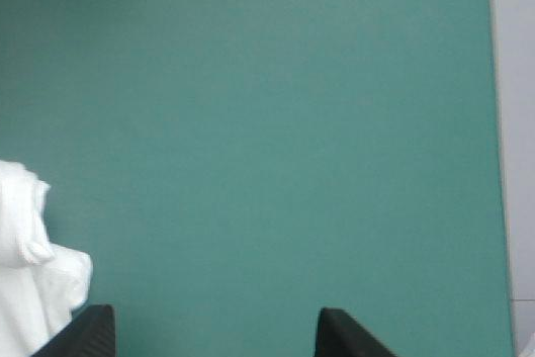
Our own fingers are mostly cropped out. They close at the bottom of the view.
What's the horizontal offset of the teal-green cover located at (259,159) from the tool tip in this view, in meters?

For the teal-green cover: 0.032 m to the right.

